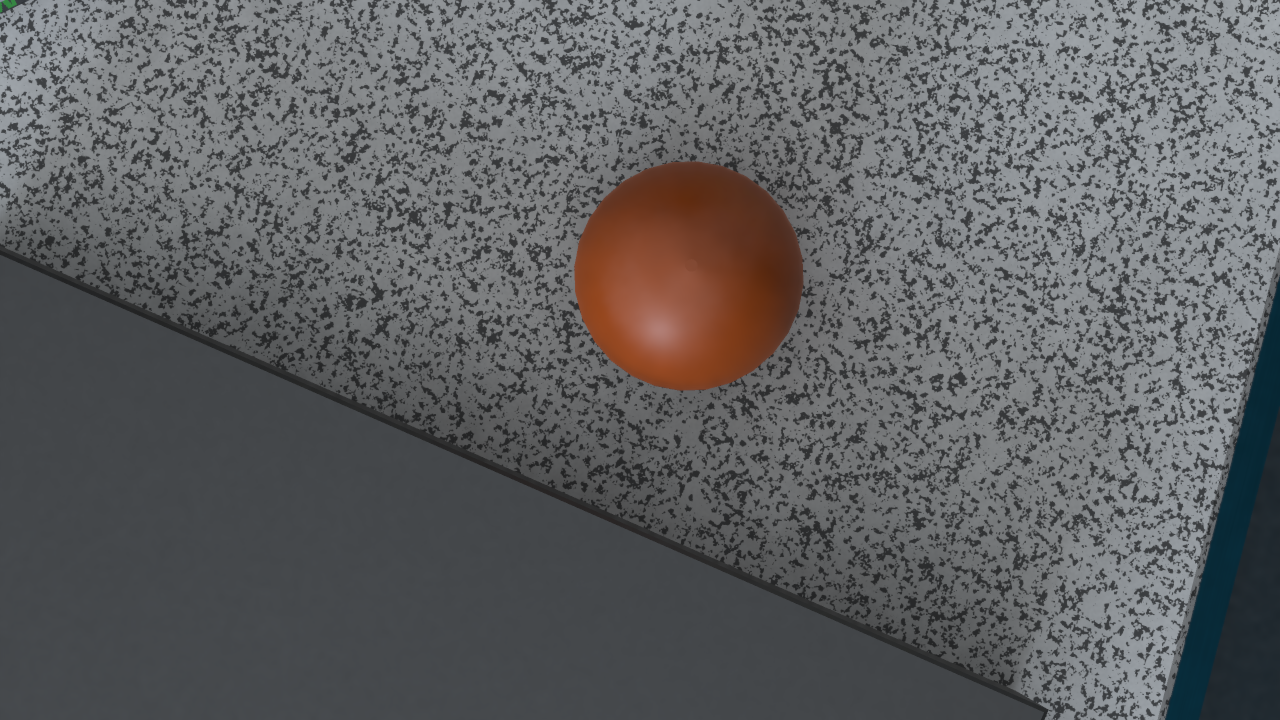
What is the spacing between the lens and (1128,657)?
453mm

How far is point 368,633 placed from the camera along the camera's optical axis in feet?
1.363

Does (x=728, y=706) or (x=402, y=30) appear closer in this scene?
(x=728, y=706)

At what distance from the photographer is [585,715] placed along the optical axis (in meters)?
0.414

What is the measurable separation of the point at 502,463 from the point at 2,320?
0.105 metres

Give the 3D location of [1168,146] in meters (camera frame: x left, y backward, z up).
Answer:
(-0.111, -0.458, 0.045)

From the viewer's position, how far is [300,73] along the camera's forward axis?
0.459m

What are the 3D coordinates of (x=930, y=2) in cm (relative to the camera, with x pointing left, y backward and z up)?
(-6.1, -46.0, 7.6)

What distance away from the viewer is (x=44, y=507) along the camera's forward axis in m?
0.417

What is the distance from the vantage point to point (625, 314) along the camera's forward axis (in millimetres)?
416

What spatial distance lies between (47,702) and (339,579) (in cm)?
6.0

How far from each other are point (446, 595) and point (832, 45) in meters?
0.143

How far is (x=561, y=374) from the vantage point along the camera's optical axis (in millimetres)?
456

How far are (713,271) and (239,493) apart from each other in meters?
0.100

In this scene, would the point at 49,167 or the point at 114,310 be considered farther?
the point at 49,167

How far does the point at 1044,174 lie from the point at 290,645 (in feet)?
0.602

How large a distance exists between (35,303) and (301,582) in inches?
2.93

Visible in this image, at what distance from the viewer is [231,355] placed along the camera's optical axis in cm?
41.8

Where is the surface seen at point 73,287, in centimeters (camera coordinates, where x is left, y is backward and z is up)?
(10.9, -41.9, 1.4)

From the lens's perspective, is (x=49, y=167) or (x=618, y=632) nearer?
(x=618, y=632)

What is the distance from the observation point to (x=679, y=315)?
0.413 m
